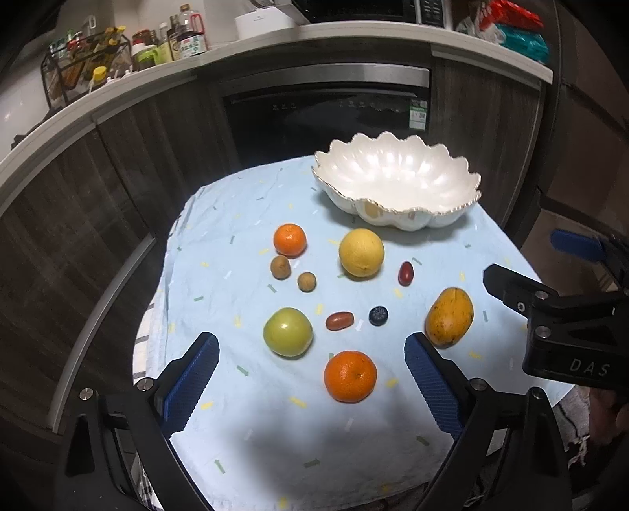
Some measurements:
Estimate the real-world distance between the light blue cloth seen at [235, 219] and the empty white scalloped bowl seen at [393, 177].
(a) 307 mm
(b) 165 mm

a

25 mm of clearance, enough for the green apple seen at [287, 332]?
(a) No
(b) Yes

a

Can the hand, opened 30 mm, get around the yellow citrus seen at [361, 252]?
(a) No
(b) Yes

a

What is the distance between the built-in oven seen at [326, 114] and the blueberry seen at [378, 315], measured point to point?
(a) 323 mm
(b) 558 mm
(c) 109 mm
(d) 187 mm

b

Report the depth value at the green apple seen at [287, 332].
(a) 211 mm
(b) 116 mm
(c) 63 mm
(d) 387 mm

a

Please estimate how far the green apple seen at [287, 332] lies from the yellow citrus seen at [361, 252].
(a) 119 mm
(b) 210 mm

a

